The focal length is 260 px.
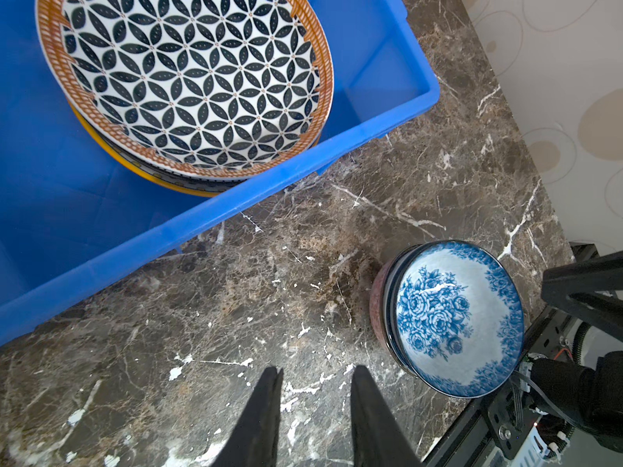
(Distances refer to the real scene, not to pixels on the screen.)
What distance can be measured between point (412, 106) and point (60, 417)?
0.342 meters

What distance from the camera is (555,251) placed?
44.0 centimetres

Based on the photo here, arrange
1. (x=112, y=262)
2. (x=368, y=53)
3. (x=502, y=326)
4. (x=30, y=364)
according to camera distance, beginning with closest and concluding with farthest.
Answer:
(x=112, y=262)
(x=30, y=364)
(x=502, y=326)
(x=368, y=53)

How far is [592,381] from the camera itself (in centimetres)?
29.0

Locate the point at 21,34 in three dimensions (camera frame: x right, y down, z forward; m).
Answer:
(-0.223, -0.143, 0.203)

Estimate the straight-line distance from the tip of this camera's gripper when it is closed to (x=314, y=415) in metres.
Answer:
0.187

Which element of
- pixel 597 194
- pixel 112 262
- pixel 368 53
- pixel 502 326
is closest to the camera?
pixel 112 262

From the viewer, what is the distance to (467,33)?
17.40 inches

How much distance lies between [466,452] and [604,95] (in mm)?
541

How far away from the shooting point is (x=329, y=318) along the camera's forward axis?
26.8 cm

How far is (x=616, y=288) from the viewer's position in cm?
17.3

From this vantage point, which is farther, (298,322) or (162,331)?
(298,322)

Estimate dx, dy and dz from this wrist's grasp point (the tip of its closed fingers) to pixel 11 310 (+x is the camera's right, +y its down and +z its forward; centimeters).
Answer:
(-12.5, -2.1, 1.6)

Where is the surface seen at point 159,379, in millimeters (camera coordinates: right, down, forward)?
(-119, 107, 206)

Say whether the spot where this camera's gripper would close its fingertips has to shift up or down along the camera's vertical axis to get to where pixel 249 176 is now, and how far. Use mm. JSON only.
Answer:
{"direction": "up", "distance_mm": 90}

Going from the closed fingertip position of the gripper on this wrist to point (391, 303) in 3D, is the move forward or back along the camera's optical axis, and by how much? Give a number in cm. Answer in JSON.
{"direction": "forward", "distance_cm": 12.2}

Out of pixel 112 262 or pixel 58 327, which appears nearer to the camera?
pixel 112 262

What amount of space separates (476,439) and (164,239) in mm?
398

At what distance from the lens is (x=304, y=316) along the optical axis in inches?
10.18

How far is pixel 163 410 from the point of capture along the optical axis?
204 mm

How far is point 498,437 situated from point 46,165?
0.521 meters

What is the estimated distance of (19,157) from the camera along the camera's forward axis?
0.191 metres

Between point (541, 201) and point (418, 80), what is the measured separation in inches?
14.63

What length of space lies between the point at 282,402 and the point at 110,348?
145 mm

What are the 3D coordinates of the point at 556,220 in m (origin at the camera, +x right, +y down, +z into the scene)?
(0.430, -0.021, 0.455)

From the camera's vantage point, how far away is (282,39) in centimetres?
25.0
